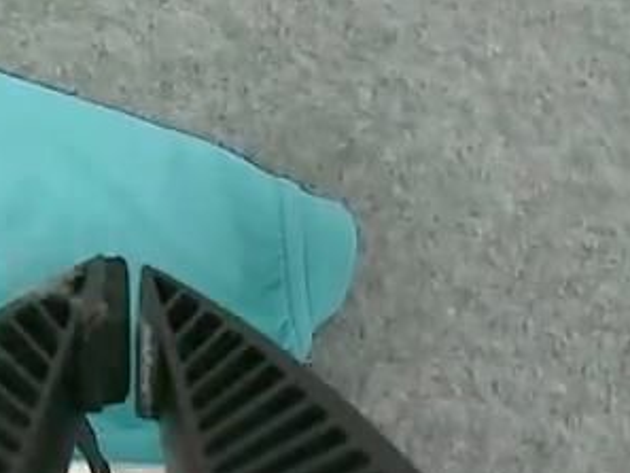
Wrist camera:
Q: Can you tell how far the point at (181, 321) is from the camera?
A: 4.9 in
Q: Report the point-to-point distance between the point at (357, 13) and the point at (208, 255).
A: 5.5 in
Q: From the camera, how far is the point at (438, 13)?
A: 17.4 in
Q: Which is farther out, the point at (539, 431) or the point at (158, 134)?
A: the point at (539, 431)
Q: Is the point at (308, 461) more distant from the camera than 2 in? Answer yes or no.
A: yes
